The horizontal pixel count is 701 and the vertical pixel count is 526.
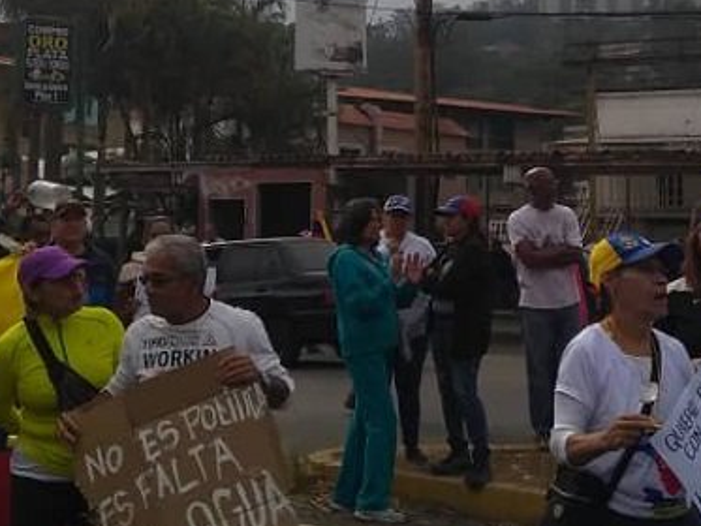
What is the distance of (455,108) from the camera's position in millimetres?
50270

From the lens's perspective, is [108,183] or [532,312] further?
[108,183]

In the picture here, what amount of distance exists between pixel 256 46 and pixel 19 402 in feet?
117

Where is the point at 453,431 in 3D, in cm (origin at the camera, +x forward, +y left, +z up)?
(863, -64, -104)

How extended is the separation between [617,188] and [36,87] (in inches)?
558

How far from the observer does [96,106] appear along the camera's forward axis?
38.2m

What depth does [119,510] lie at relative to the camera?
4532 millimetres

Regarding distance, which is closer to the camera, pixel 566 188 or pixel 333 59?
pixel 566 188

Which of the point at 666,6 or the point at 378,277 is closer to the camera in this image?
the point at 378,277

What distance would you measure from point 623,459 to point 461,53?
66049mm

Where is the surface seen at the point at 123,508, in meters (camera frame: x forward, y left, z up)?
(4.53, 0.73, -0.79)

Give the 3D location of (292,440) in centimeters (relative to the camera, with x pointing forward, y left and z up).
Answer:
(1113, 46, -141)

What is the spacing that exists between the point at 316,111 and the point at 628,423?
39.5m

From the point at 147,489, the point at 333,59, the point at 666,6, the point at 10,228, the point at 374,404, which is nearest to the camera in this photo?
the point at 147,489

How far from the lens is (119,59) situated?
37814mm

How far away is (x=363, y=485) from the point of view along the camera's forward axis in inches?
317

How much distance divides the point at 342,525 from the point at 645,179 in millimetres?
25985

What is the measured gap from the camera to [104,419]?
4.52 m

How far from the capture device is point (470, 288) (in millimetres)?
8368

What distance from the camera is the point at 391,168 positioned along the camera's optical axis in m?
25.3

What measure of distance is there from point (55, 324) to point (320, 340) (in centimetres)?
1253

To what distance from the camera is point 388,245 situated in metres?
8.65

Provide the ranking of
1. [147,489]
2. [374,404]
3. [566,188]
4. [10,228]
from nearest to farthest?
[147,489]
[374,404]
[10,228]
[566,188]
